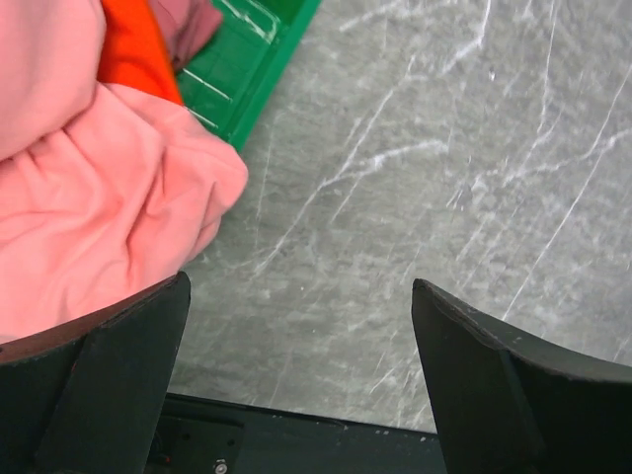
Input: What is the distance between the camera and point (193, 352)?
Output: Estimated at 335 mm.
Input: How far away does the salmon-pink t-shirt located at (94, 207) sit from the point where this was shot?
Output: Maybe 219 mm.
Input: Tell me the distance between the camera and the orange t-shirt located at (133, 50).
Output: Estimated at 238 mm.
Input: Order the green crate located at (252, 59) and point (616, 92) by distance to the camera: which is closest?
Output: The green crate located at (252, 59).
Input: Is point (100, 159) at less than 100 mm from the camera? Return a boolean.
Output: False
